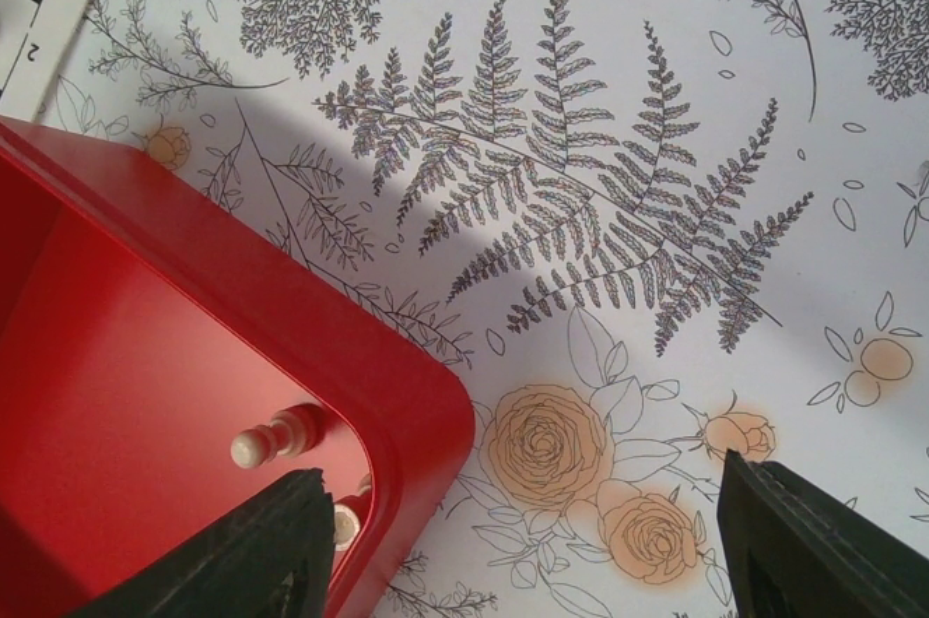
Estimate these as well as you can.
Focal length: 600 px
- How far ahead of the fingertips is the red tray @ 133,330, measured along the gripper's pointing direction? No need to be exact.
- It's 12 cm.
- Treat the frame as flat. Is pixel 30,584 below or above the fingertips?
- Pixel 30,584 appears below the fingertips in the frame.
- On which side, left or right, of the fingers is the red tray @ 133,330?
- The red tray @ 133,330? left.
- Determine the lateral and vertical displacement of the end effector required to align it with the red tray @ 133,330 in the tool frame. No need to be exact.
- Go 15 cm to the left and 4 cm down.
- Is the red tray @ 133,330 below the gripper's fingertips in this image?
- No.
